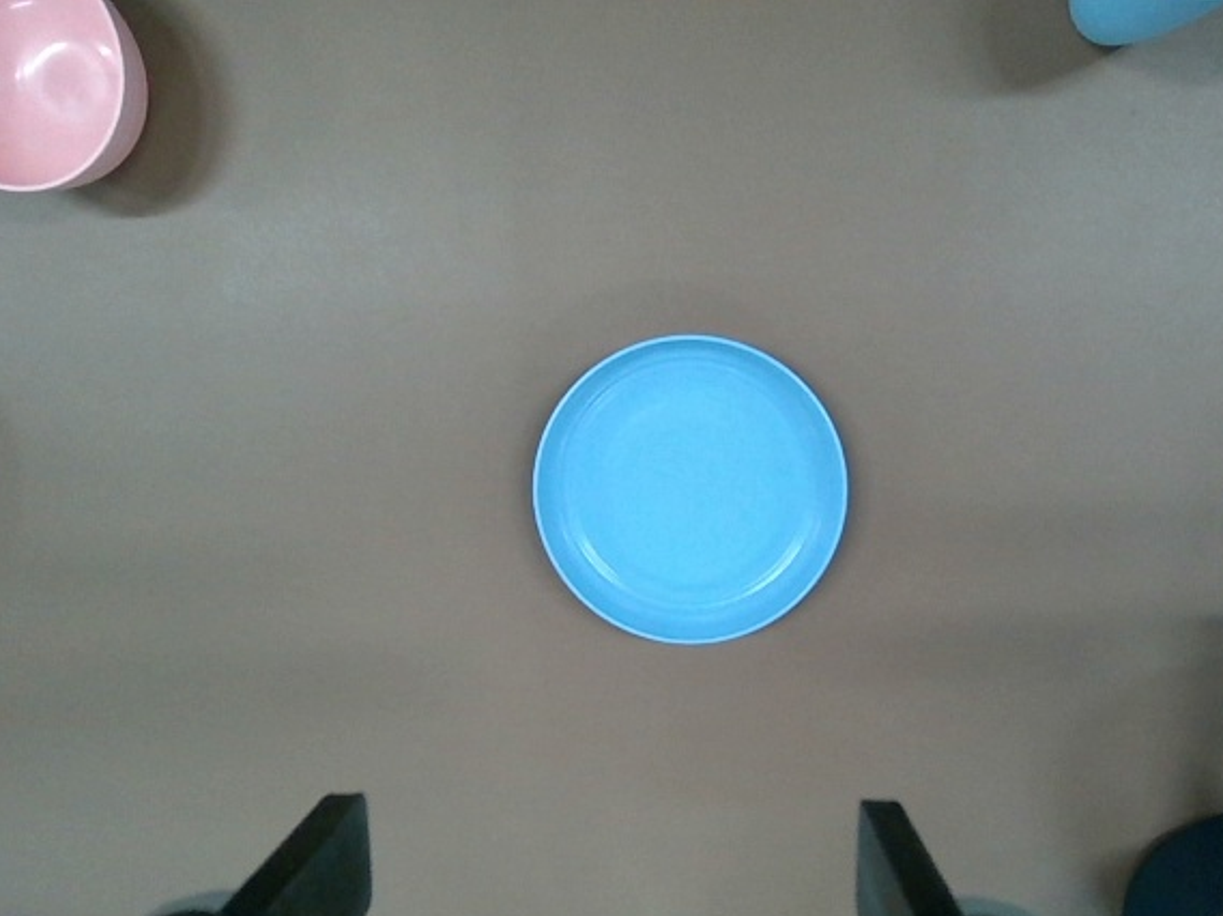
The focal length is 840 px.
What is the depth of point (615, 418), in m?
0.53
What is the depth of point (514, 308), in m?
0.53
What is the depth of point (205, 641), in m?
0.58
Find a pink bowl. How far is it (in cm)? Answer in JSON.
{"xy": [61, 56], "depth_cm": 50.0}
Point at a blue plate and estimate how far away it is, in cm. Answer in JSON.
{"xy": [693, 469], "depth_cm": 53.8}
